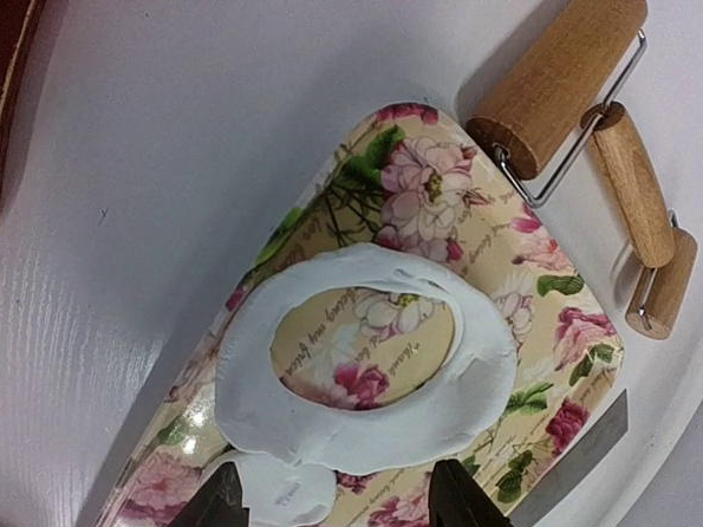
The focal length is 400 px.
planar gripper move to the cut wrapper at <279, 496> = 25 mm left, 54 mm down
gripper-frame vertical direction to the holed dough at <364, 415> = down
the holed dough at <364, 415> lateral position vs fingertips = 8 mm right
